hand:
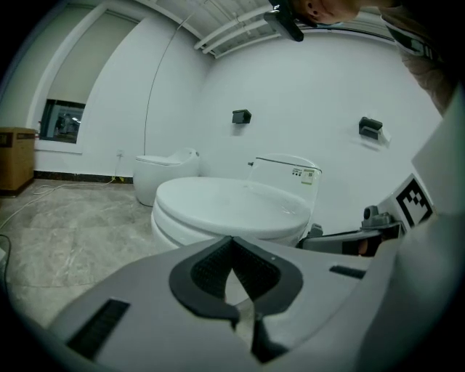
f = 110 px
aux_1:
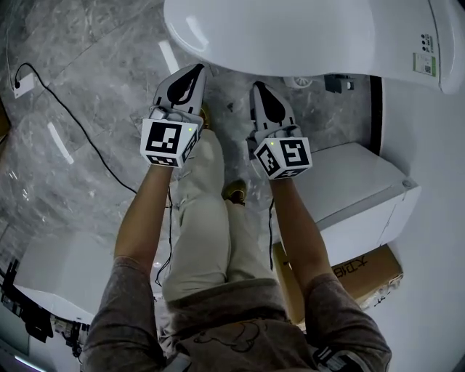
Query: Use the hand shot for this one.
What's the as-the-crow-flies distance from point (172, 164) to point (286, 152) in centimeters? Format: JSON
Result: {"value_cm": 97.8}
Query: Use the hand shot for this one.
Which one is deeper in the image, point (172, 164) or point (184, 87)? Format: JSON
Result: {"value": "point (184, 87)"}
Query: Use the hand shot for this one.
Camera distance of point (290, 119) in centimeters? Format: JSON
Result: {"value_cm": 79.3}
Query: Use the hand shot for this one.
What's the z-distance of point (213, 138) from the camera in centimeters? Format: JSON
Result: {"value_cm": 132.2}
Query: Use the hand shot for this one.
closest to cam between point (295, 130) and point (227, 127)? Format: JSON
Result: {"value": "point (295, 130)"}
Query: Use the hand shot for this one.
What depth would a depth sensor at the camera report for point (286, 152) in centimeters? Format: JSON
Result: {"value_cm": 81.8}
